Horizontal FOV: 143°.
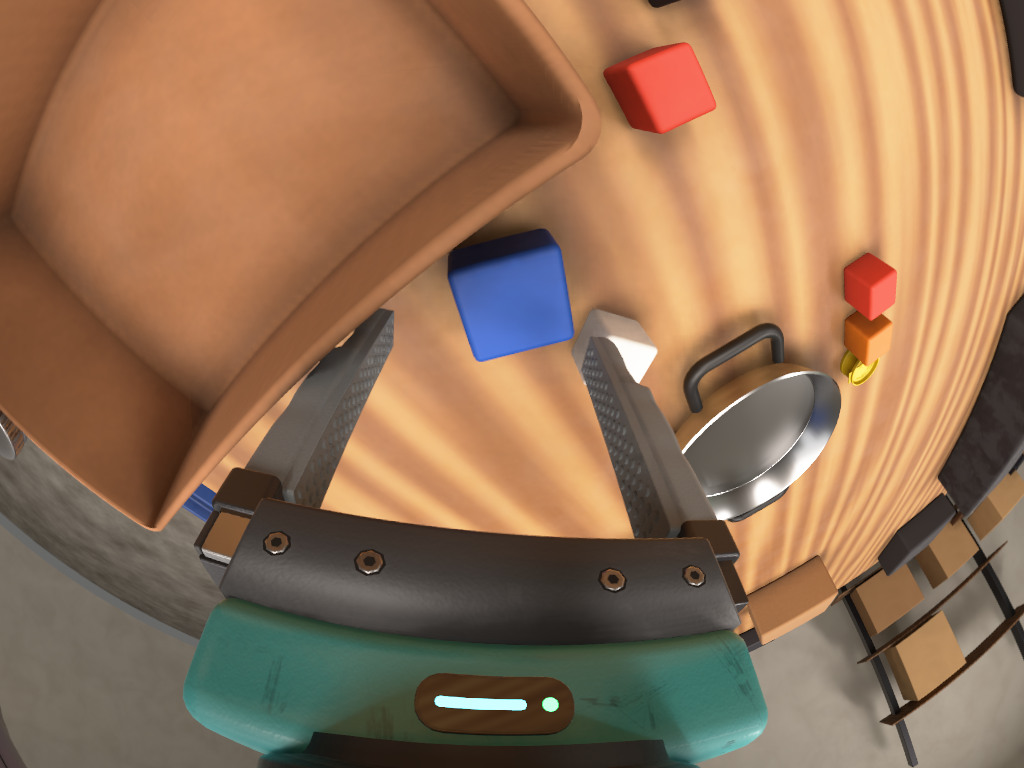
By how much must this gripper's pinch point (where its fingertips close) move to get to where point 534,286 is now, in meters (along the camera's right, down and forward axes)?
(0.018, -0.024, 0.005)

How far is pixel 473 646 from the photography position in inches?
1.79

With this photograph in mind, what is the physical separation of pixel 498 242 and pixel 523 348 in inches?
2.00

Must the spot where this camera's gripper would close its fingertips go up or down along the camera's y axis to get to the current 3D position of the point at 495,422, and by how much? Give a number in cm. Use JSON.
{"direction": "down", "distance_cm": 4.3}

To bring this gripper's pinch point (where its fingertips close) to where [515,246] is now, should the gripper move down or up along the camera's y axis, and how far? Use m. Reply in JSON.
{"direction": "up", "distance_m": 0.041}

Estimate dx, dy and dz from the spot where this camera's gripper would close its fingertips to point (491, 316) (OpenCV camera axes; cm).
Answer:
(0.0, -1.2, 1.2)

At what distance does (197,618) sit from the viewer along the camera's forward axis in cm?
244.5

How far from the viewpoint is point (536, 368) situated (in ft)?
0.78

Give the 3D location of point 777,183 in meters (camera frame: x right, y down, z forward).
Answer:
(0.150, -0.113, 0.177)

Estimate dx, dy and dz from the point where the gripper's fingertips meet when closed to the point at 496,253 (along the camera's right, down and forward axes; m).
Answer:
(0.002, -0.038, 0.001)

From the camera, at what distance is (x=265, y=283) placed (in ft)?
0.58

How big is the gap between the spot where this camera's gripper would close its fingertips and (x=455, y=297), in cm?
2.5

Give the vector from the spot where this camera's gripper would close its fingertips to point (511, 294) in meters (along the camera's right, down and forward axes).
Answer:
(0.009, -0.021, 0.006)

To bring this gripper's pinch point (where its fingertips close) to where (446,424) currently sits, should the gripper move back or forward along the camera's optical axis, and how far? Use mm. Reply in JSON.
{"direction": "forward", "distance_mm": 89}

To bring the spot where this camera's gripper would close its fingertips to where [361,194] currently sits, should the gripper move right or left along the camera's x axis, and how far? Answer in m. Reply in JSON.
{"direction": "left", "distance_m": 0.058}

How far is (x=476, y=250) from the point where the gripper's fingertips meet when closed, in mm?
43

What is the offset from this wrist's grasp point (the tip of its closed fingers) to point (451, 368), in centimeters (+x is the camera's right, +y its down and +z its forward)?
(-2.6, 0.9, 6.3)

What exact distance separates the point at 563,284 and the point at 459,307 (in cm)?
4.6

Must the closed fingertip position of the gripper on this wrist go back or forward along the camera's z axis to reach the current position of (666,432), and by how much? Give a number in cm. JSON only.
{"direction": "back", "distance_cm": 5.4}

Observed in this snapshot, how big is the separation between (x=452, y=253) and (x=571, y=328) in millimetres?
66
